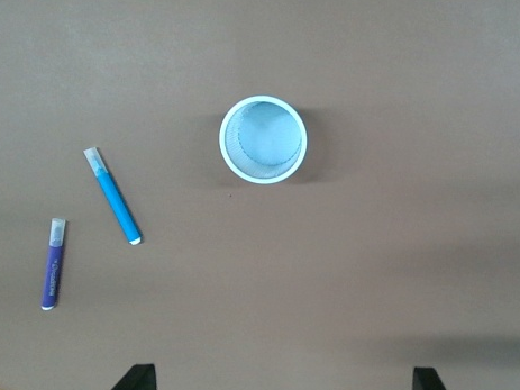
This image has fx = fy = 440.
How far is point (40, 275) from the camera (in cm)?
58.9
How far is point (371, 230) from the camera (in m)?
0.573
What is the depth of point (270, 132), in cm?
53.6
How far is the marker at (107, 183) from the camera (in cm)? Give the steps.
True span: about 13.2 cm
Opposite edges: (90, 149), (137, 243)
Apparent span = sqrt((137 - 90)^2 + (243 - 149)^2) = 105 px
Distance = focal length * true span / apparent span = 440 * 13.2 / 105 = 55.3 cm
